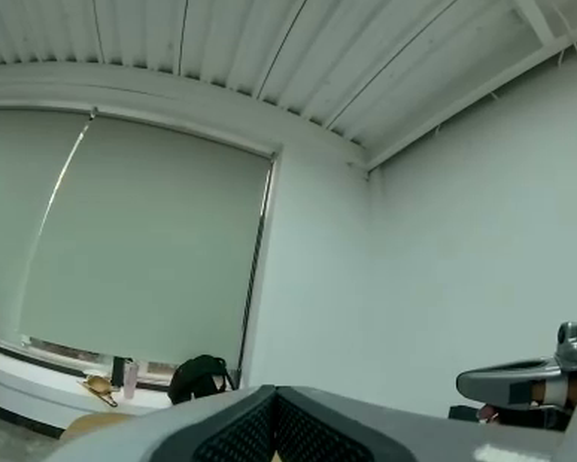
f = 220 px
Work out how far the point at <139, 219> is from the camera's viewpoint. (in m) 1.50 m
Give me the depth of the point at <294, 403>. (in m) 0.07 m
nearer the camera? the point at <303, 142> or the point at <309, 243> The point at <309, 243>
